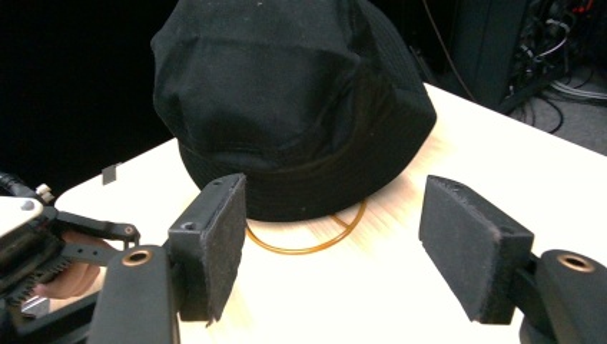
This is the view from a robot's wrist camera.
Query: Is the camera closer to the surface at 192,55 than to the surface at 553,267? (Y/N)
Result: N.
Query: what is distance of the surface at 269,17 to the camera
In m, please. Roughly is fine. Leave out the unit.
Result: 0.20
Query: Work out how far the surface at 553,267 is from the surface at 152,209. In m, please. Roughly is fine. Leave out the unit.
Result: 0.45
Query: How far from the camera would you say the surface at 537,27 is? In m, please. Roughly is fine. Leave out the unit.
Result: 1.28
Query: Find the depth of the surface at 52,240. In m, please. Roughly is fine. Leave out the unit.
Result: 0.22
